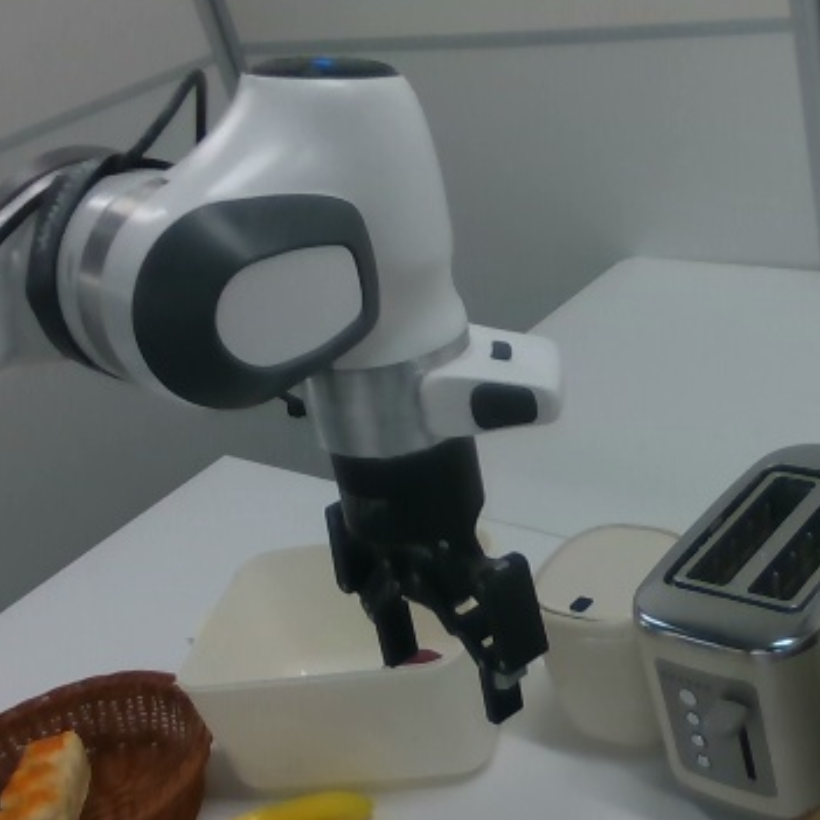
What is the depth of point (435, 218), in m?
0.657
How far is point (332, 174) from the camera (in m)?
0.614
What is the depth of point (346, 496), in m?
0.723
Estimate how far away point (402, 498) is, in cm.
70.7
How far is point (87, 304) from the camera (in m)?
0.602
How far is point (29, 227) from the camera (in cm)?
63.3
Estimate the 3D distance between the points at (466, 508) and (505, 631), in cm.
6.7
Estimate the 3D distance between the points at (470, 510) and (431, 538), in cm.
2.6
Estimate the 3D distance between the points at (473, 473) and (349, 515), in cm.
6.7
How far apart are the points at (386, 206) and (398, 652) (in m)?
0.295
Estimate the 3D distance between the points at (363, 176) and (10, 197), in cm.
17.0
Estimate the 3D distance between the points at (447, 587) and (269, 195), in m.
0.233
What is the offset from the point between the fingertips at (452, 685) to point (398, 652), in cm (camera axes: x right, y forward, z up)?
-3.4, 2.3, 1.7
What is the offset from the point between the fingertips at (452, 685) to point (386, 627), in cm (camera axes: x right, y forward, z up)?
-3.9, 1.1, 3.3
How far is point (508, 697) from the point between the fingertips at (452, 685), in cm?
6.0
